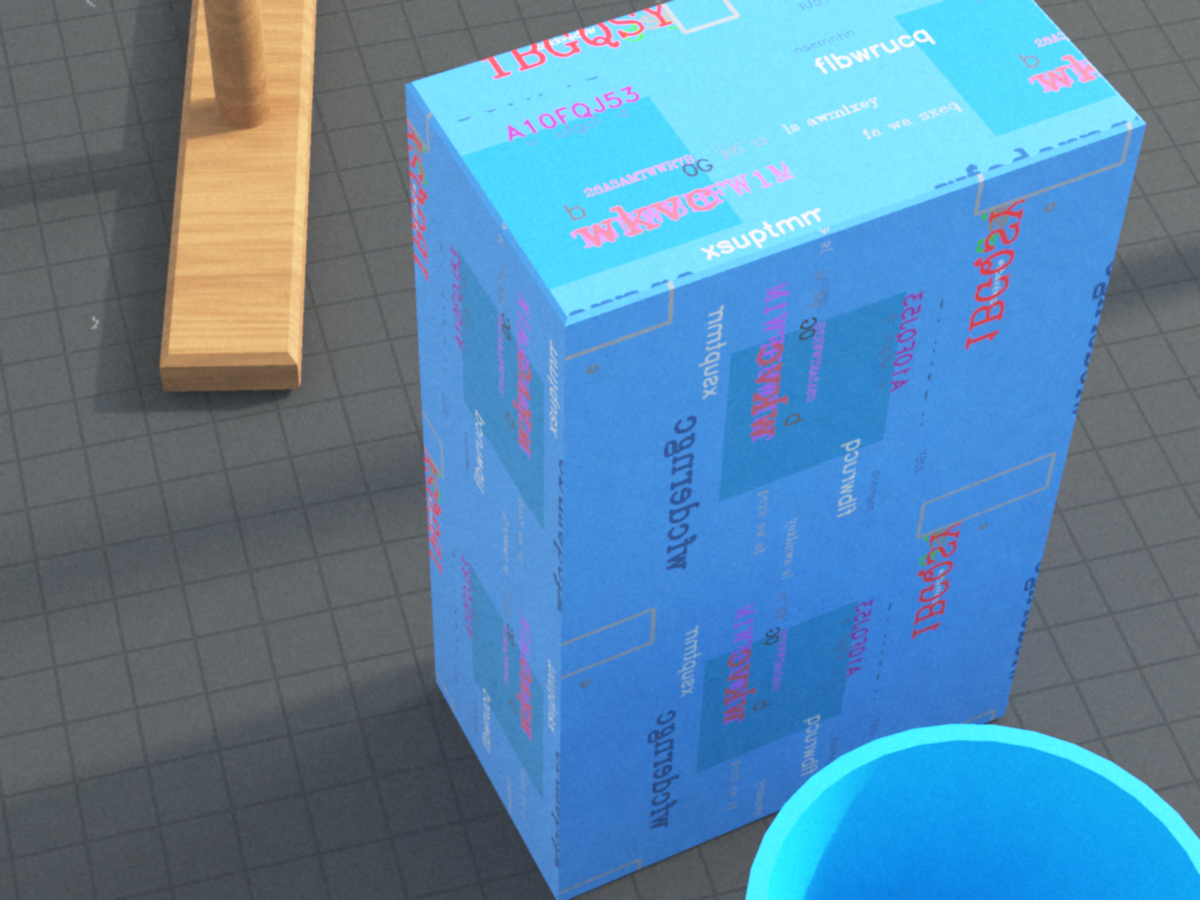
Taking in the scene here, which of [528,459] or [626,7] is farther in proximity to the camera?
[626,7]

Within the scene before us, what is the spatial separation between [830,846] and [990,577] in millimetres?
83

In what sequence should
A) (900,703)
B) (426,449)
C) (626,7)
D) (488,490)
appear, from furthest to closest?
1. (626,7)
2. (900,703)
3. (426,449)
4. (488,490)

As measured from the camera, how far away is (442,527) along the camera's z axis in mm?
477

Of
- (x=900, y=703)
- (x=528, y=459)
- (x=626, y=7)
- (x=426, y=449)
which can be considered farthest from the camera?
(x=626, y=7)

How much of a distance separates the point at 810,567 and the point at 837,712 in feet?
0.17

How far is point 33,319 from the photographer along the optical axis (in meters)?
0.59

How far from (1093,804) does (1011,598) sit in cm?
8.2

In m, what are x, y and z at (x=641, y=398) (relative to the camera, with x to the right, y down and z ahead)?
(0.006, -0.008, 0.391)

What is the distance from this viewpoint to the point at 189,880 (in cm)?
49.5

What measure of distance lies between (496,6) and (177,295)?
134mm

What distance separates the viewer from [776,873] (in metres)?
0.40

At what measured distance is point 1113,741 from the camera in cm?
52.0

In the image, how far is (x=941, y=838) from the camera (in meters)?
0.43

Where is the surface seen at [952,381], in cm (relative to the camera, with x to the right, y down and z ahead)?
(5.8, -1.1, 42.7)

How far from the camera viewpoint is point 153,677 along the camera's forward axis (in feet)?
1.73

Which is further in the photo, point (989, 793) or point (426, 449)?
point (426, 449)

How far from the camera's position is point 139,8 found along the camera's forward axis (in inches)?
25.97

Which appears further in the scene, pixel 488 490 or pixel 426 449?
pixel 426 449

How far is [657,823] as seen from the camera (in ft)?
1.60

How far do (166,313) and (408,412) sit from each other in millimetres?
58

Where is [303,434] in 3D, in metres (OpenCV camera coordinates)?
(-0.065, -0.003, 0.568)

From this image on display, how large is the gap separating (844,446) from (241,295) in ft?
0.65
